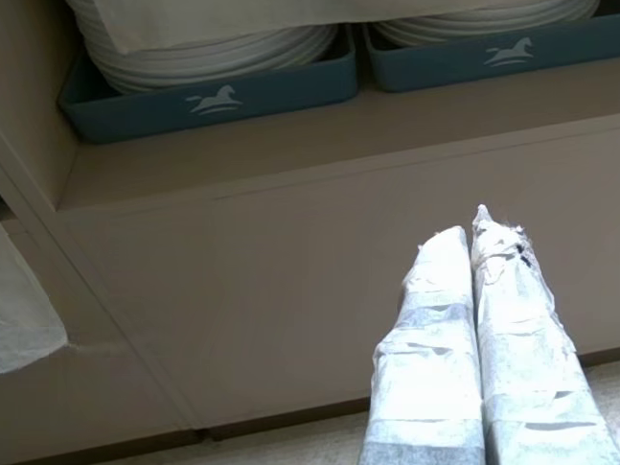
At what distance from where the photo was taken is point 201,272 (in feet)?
1.90

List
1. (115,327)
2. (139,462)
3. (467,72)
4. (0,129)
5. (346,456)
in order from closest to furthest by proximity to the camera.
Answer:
(0,129) → (467,72) → (115,327) → (346,456) → (139,462)

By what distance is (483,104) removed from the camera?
1.730 feet

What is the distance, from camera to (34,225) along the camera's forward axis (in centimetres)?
54.0

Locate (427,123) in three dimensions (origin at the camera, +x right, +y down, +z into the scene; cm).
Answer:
(10.0, -9.2, 52.2)

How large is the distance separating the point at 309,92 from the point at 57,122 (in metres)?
0.21

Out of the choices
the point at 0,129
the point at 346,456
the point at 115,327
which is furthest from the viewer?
the point at 346,456

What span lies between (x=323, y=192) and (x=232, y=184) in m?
0.07

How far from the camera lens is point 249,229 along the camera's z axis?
0.55m

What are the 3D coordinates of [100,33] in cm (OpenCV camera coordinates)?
(-16.7, -16.1, 55.4)

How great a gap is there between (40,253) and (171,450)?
1.174ft

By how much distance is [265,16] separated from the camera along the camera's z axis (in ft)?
1.71

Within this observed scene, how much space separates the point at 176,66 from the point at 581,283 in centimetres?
44.3

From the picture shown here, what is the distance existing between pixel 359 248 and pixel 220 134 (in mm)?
157

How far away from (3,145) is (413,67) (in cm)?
32.3

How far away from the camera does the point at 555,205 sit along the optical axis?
0.55 m

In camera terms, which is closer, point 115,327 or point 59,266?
point 59,266

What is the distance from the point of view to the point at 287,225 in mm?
547

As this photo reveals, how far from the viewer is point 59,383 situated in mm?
684

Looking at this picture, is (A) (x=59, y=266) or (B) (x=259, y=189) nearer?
(B) (x=259, y=189)

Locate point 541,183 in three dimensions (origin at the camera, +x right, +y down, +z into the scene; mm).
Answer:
(205, -44, 528)

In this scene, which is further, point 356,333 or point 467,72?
point 356,333

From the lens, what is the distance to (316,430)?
0.77m
